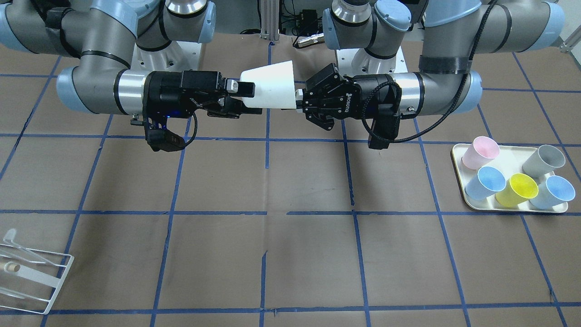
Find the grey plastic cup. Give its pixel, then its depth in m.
(542, 162), 0.892 m
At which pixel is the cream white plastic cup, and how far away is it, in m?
(275, 88), 0.481 m
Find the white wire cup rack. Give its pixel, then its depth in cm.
(62, 271), 74.6 cm
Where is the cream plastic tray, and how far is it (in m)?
(463, 173), 0.939 m
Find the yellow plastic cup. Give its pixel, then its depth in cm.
(520, 187), 87.4 cm
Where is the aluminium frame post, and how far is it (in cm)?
(269, 9), 109.2 cm
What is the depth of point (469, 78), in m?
0.52
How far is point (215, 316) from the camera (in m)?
0.72
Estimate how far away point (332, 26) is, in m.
0.92
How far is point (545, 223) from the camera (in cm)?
87.3
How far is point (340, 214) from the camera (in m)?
0.86
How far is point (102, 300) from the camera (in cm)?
72.6
